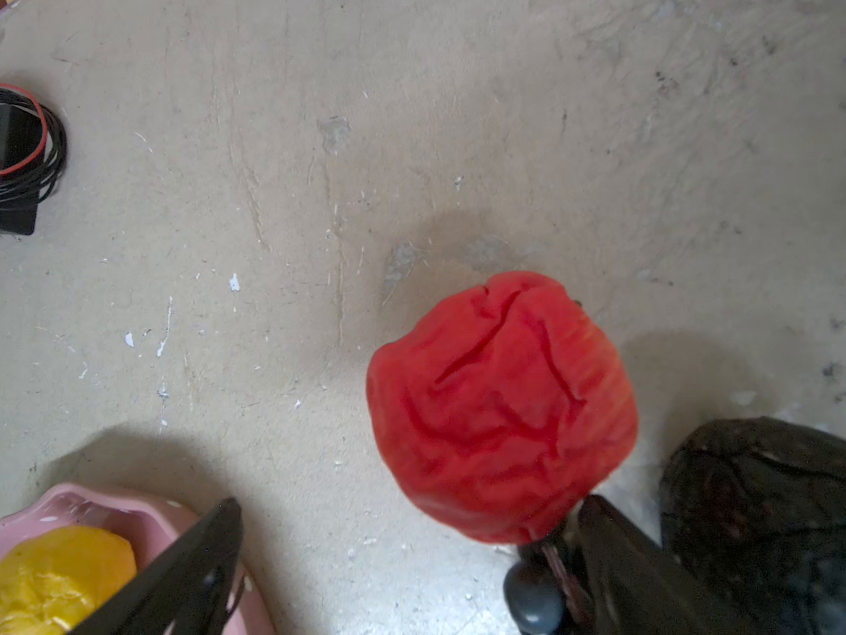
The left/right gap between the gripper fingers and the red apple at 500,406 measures 2.2 cm right.
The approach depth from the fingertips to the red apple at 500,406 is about 0.5 cm.
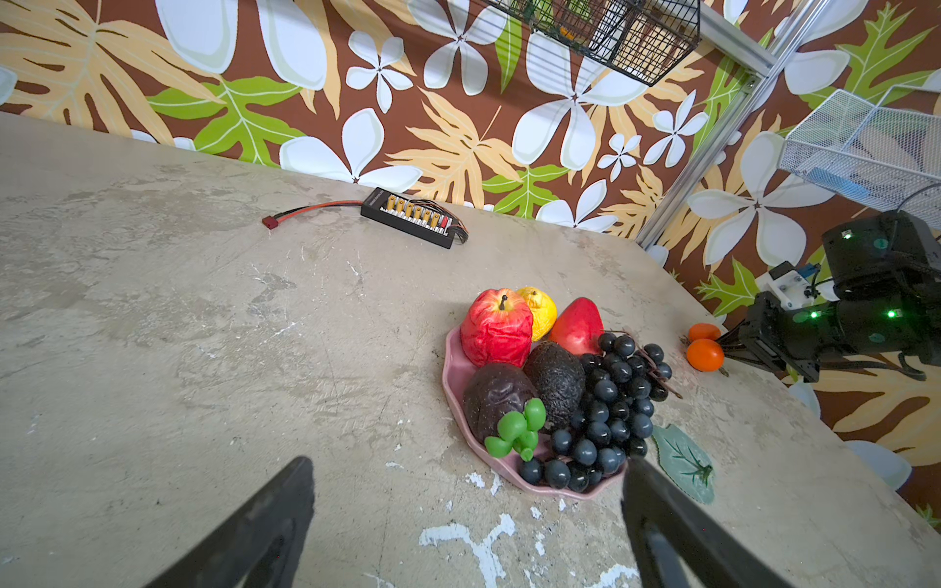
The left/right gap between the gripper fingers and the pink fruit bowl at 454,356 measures 1.4 cm left.
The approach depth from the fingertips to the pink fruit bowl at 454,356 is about 19.6 cm.
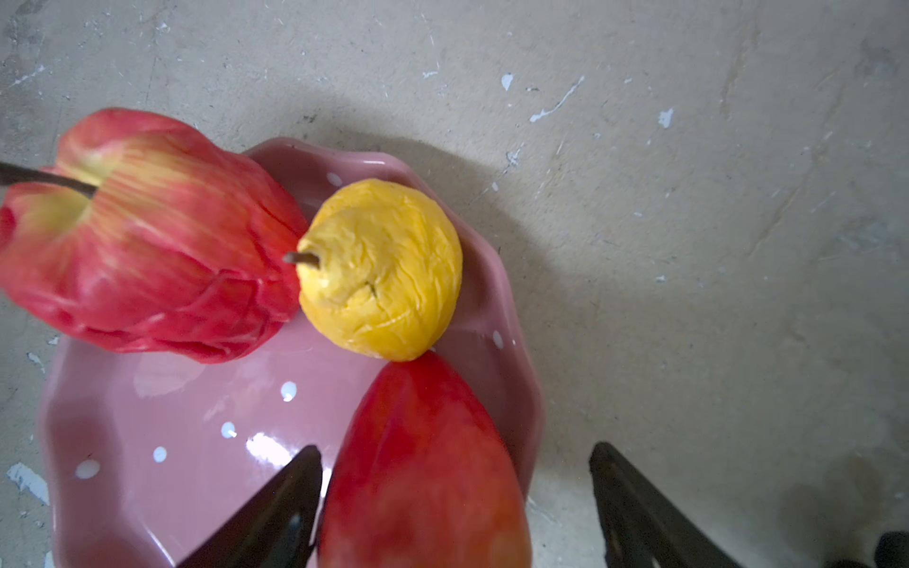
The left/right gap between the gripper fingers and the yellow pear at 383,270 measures 1.8 cm left.
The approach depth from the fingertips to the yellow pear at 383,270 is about 1.2 cm.
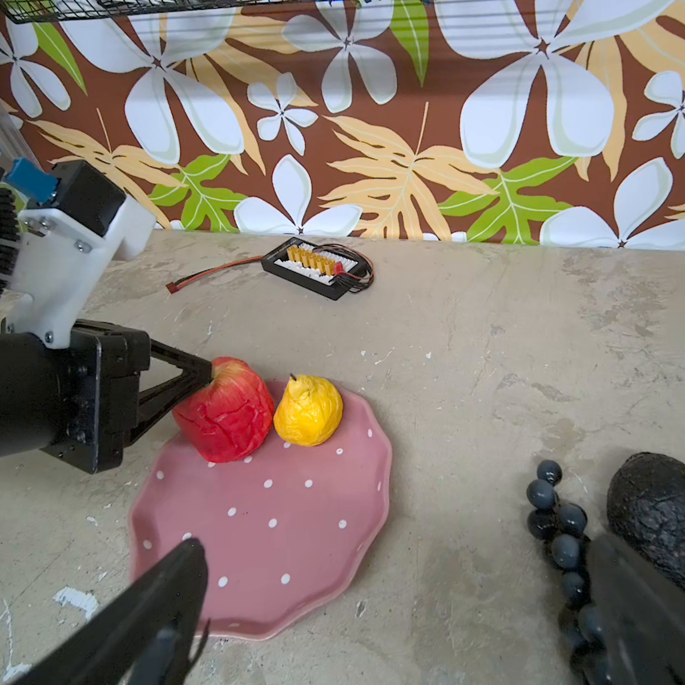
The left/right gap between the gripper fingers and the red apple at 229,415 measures 12.5 cm left.
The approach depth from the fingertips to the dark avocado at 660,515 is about 10.6 cm.
